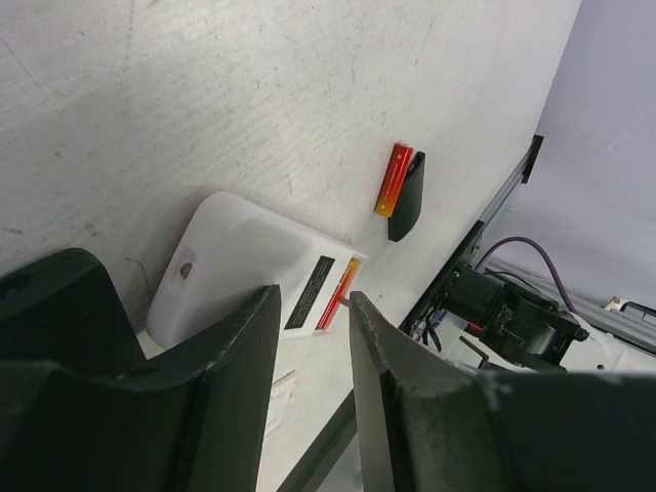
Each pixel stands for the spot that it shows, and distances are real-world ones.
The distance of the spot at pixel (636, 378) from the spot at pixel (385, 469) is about 4.5 cm.
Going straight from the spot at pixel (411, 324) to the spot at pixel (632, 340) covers 50.0 cm.
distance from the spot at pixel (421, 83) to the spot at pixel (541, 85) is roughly 35.6 cm
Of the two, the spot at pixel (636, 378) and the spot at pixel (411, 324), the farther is the spot at pixel (411, 324).
